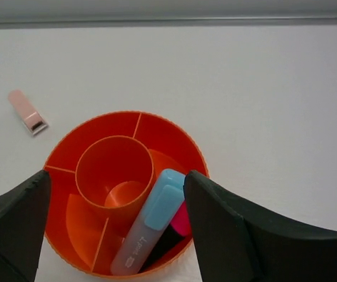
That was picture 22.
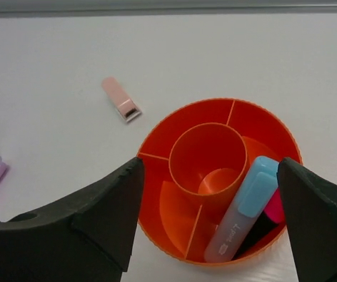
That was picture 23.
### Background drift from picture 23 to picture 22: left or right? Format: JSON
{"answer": "left"}

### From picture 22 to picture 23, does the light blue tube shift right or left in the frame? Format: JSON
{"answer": "right"}

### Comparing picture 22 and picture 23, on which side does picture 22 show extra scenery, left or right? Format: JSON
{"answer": "right"}

